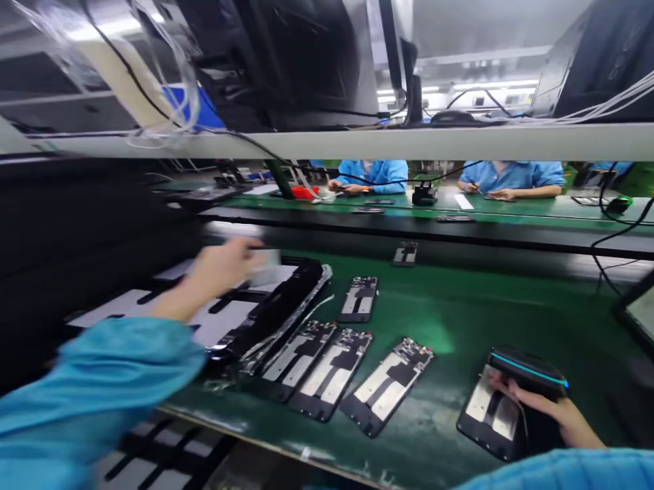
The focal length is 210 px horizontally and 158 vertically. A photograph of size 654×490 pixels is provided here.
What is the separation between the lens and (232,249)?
0.413m

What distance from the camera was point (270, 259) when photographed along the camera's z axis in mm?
468

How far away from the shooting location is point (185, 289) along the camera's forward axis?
0.384 meters

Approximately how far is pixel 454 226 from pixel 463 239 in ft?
0.618

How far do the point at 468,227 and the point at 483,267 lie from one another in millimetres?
387

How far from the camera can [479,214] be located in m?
0.841

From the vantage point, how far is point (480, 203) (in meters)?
0.941

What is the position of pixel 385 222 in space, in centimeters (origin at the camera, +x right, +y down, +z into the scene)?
(29.4, -15.5, 109.2)

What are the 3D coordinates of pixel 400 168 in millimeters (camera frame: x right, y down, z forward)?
(436, -637, 1266)

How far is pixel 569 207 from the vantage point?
72.1 cm

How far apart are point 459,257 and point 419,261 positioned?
0.133m

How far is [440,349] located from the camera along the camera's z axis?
14.42 inches

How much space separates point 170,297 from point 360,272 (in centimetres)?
38.5

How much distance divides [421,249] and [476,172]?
0.978 meters

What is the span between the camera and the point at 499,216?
0.800 metres

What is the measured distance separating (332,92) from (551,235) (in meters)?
1.027

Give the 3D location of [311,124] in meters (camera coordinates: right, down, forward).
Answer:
(-0.031, -0.365, 0.531)

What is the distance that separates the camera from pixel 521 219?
30.65 inches
